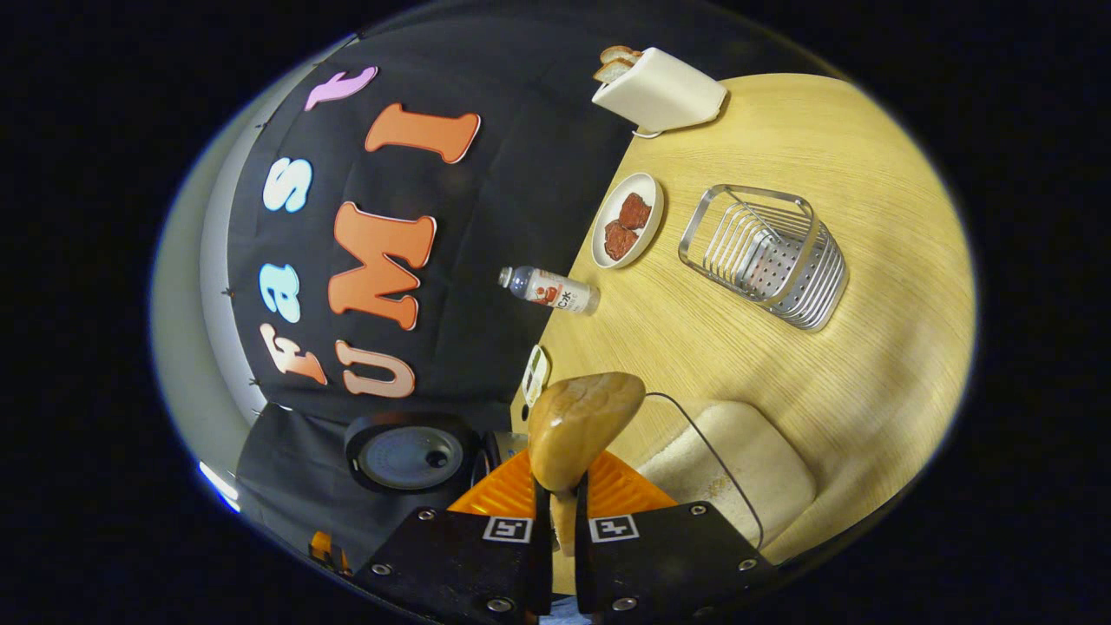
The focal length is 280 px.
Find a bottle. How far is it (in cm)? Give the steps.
Location: (549, 290)
Opposite edges: (500, 274), (598, 304)
Size in the image = sqrt((598 - 500)^2 + (304 - 274)^2) = 102 px
Real size: about 18.2 cm
Depth = focal length * real size / size in the image = 280 * 18.2 / 102 = 50.0 cm
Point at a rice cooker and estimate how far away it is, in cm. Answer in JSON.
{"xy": [417, 456], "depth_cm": 37.9}
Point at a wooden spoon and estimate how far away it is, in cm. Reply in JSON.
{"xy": [576, 426], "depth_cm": 8.3}
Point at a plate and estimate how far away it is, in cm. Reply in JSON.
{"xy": [627, 222], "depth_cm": 44.7}
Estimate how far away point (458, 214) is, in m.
0.607
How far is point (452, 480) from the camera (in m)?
0.424
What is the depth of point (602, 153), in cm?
56.6
